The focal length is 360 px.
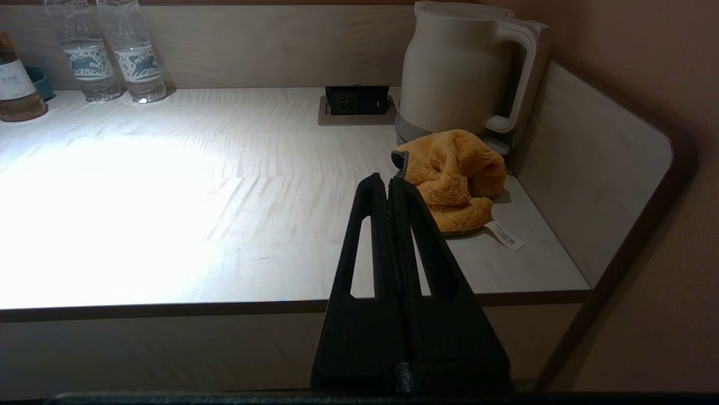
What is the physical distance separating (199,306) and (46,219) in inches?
9.61

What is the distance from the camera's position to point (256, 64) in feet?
2.311

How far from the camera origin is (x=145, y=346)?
35.4 cm

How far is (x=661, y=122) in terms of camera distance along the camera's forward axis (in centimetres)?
27.3

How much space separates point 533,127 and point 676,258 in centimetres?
20.8

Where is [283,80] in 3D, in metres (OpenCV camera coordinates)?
(-0.156, -0.247, 0.726)

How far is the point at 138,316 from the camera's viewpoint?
0.329m

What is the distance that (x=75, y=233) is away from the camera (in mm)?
394

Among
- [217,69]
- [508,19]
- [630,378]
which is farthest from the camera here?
[217,69]

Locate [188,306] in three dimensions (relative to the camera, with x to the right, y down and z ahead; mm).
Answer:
(-156, 93, 327)

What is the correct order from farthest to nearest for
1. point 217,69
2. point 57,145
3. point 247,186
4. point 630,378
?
point 217,69, point 57,145, point 247,186, point 630,378

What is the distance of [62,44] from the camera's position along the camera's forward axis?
24.48 inches

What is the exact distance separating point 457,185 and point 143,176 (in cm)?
40.4

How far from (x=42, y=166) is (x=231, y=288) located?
1.250ft

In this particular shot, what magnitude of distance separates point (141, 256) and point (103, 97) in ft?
1.557

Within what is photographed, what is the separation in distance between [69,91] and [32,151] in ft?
0.834

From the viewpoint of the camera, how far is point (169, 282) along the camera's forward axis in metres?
0.343

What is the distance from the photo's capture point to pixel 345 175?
488 millimetres

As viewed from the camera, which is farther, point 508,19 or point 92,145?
point 92,145

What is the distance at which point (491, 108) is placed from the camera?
0.455 meters

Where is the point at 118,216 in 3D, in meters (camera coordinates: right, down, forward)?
(-0.281, 0.015, 0.417)

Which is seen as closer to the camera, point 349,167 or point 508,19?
point 508,19
